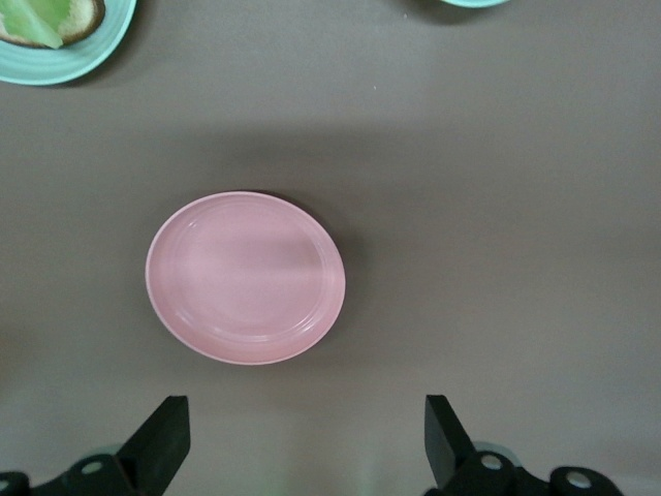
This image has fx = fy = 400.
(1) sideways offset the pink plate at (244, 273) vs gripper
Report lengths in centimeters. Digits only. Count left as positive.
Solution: +8.4
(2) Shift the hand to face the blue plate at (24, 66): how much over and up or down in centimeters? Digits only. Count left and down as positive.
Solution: +24.3, -19.9
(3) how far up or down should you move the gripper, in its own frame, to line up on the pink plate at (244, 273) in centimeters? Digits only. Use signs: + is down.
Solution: -1.8
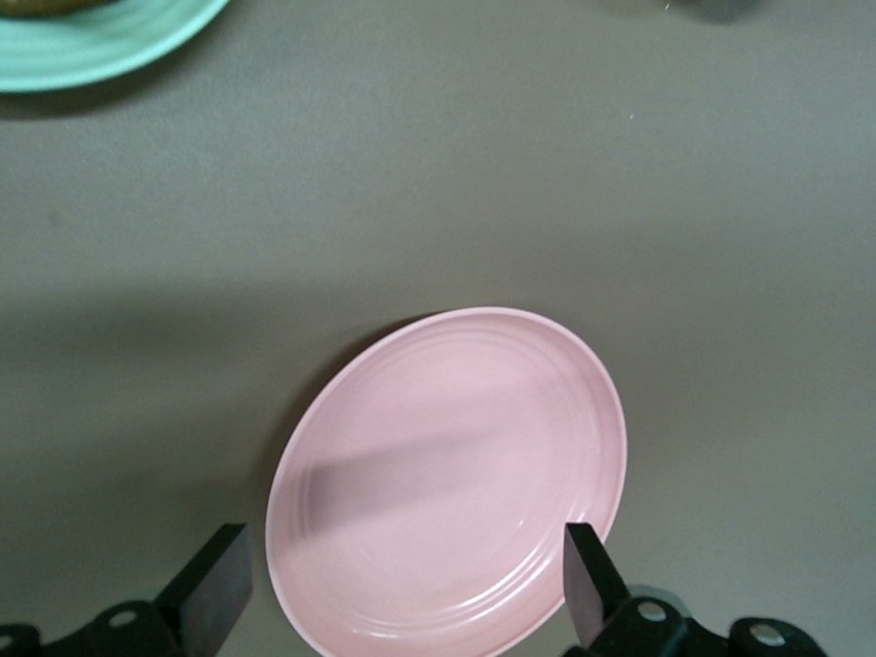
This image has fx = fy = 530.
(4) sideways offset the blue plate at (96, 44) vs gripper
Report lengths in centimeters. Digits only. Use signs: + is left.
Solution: +11.0
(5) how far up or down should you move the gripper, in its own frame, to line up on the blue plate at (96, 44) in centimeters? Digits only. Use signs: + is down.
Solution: -16.1
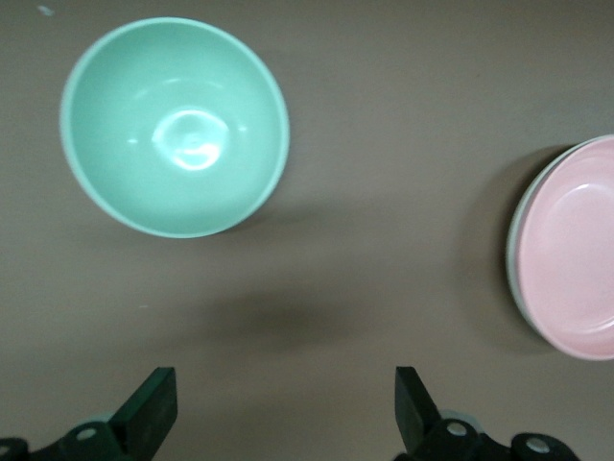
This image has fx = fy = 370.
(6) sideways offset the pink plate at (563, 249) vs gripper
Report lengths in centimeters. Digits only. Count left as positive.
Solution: -24.2
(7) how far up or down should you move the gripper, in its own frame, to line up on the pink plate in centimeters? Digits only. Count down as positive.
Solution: -3.4
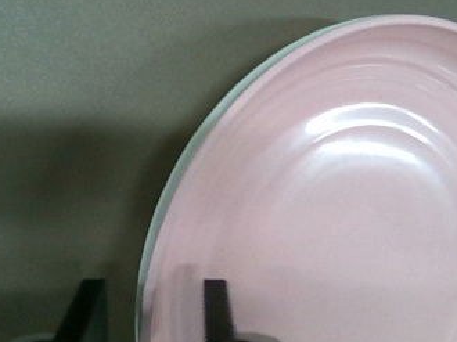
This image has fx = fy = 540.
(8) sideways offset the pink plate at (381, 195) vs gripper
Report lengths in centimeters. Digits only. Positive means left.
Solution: -8.5
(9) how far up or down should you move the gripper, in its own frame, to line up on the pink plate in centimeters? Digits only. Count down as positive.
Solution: -2.5
